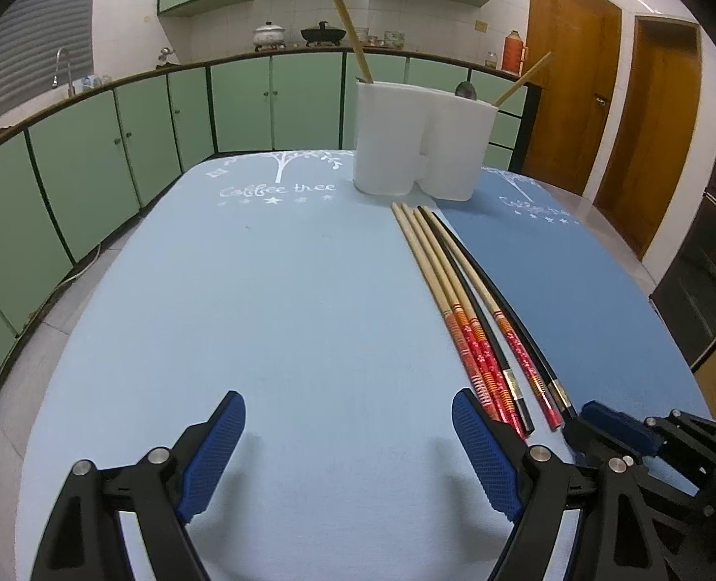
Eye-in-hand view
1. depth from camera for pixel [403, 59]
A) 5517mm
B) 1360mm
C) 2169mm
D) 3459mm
B
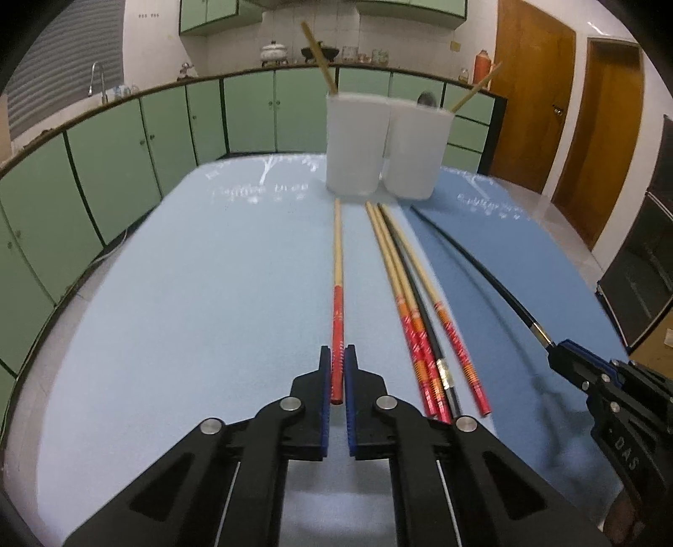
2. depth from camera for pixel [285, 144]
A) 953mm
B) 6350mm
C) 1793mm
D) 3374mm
C
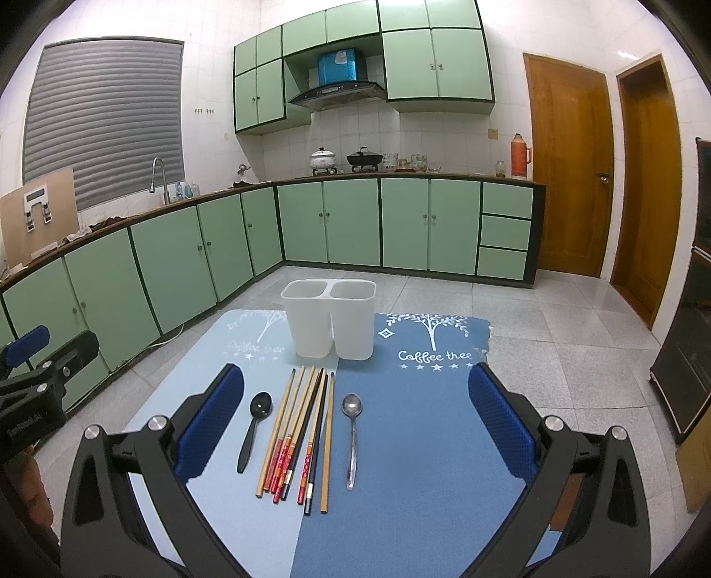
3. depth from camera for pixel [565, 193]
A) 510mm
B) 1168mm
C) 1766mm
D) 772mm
C
